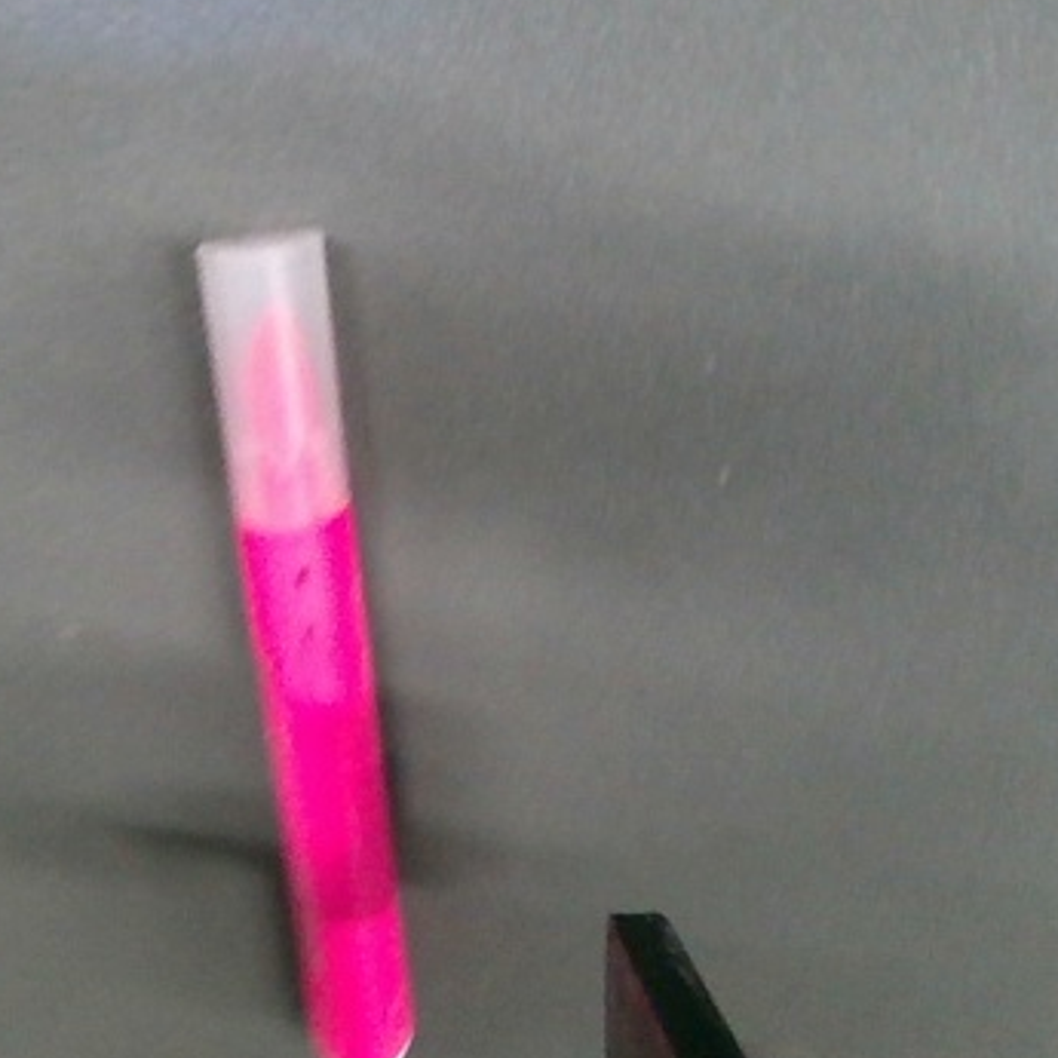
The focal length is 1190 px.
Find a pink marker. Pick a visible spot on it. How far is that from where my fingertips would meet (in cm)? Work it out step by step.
Where the fingertips would meet: pixel (284, 1002), depth ≈ 16.4 cm
Pink marker: pixel (320, 728), depth ≈ 16.9 cm
Forward = object depth - fingertip depth = 16.9 - 16.4 = 0.5 cm
Right of the fingertips ≈ 0.5 cm
Down from the fingertips ≈ -3.7 cm
Straight-line distance = √(forward² + right² + down²) = √(0.5² + 0.5² + (-3.7)²) = 3.8 cm
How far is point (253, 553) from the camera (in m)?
0.162
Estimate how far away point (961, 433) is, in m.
0.158
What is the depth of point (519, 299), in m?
0.153
